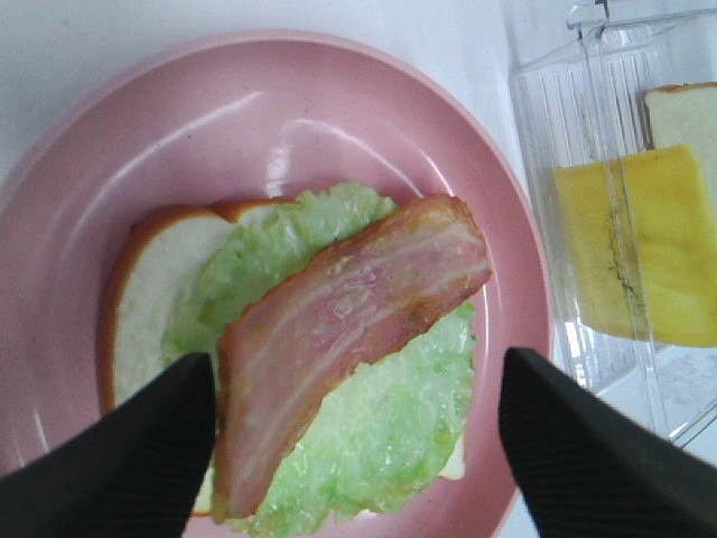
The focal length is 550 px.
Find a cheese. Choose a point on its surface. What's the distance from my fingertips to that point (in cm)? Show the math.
Where the fingertips would meet: pixel (356, 389), depth ≈ 12.1 cm
Cheese: pixel (668, 201), depth ≈ 21.3 cm
Ahead = object depth - fingertip depth = 21.3 - 12.1 = 9.2 cm
Right of the fingertips ≈ 11.9 cm
Down from the fingertips ≈ -4.8 cm
Straight-line distance = √(ahead² + right² + down²) = √(9.2² + 11.9² + (-4.8)²) = 15.8 cm
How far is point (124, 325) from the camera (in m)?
0.155
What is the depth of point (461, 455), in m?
0.215
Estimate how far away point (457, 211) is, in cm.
20.8
